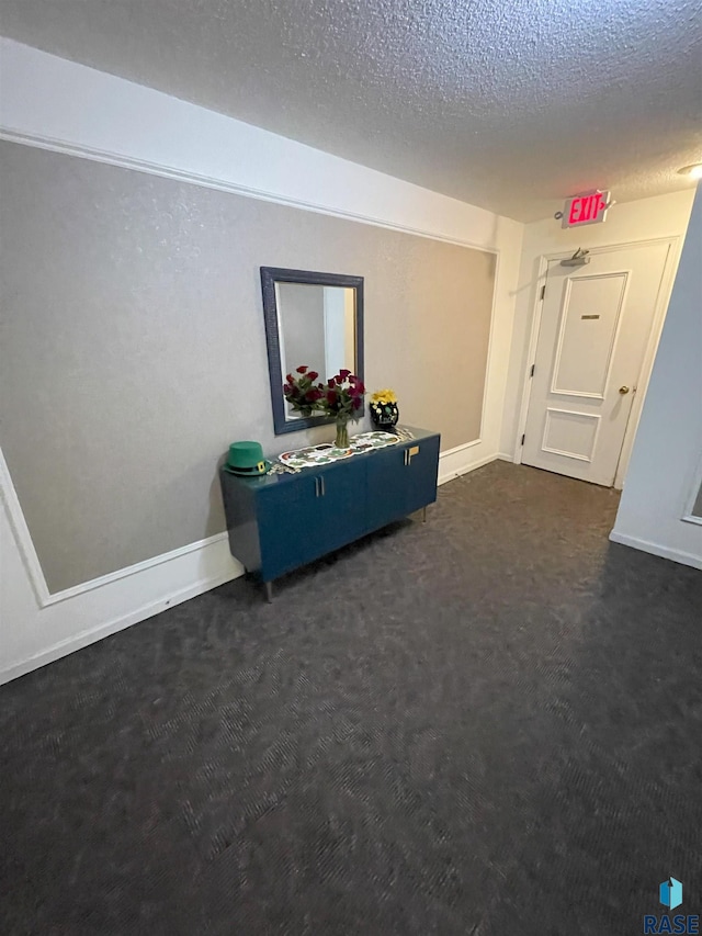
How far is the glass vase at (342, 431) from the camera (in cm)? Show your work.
Endpoints: (342, 418), (341, 449)
Physical size ≈ 20.1 cm
Size in pixels = √((342 − 341)² + (449 − 418)²) = 31 px
Focal length ≈ 390 px
Depth = focal length × physical size ÷ size in pixels = 390 × 20.1 ÷ 31 = 252.9 cm
